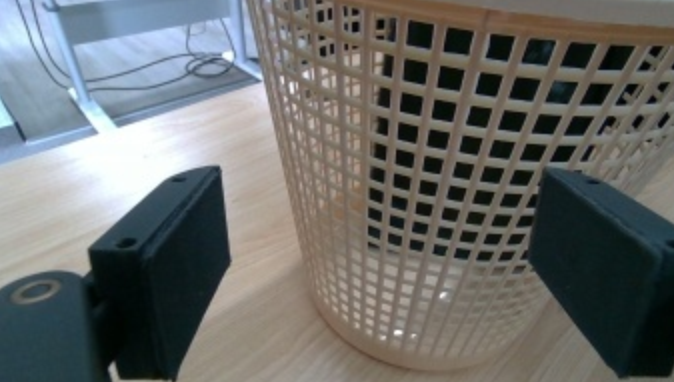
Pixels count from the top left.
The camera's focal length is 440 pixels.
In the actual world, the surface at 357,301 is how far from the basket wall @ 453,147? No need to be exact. ~14 cm
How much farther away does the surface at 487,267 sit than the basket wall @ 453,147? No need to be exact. ~5 cm
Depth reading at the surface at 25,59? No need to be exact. ~218 cm
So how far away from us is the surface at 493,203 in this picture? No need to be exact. ~17 cm
